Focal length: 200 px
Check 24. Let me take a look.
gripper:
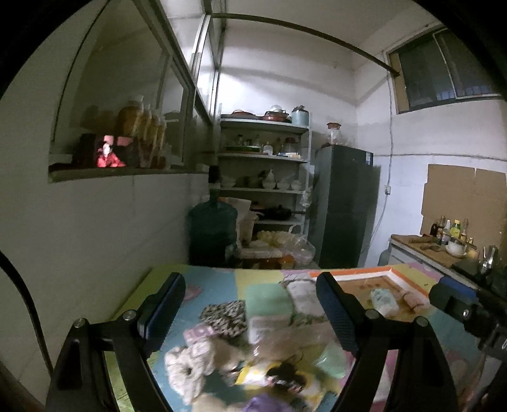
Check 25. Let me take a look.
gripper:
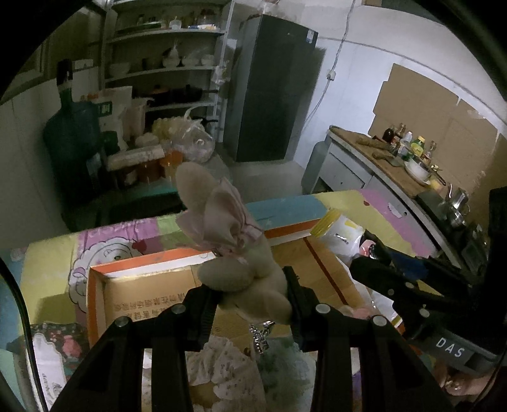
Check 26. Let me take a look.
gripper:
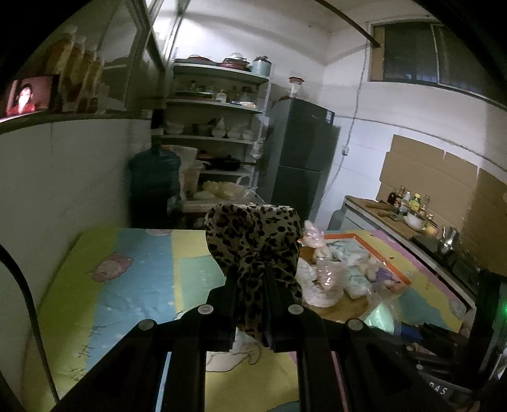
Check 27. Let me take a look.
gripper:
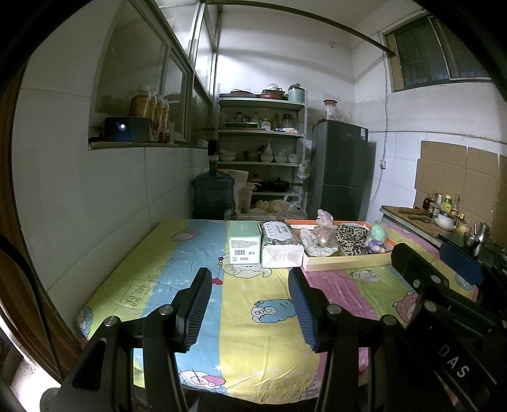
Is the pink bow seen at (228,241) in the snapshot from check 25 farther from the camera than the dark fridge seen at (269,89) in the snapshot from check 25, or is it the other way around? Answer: Looks like the dark fridge.
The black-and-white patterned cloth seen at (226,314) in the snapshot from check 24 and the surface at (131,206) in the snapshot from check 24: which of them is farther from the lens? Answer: Looks like the surface at (131,206) in the snapshot from check 24.
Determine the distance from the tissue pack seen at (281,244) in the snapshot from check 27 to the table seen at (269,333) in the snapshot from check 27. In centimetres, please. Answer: Approximately 18.1 centimeters.
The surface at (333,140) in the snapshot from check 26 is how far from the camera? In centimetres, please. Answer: Estimated at 204.0 centimeters.
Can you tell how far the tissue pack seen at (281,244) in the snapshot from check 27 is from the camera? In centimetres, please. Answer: 37.8 centimeters, roughly.
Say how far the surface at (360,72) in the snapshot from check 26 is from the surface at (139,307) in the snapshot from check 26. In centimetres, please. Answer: They're about 262.4 centimeters apart.
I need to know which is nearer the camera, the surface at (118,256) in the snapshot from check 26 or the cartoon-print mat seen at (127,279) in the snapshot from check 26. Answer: The cartoon-print mat seen at (127,279) in the snapshot from check 26 is nearer the lens.
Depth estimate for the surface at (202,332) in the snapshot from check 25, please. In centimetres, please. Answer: Roughly 7.0 centimeters.
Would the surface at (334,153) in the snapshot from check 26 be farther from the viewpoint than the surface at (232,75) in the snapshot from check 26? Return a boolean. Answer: True
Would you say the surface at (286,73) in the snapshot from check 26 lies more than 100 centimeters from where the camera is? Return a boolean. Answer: True
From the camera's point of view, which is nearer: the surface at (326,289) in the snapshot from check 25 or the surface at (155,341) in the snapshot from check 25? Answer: I'd say the surface at (155,341) in the snapshot from check 25.
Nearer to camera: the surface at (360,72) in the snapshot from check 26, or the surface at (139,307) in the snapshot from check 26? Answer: The surface at (139,307) in the snapshot from check 26, it seems.
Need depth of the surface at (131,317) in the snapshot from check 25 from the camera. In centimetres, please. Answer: It's roughly 14.4 centimeters from the lens.
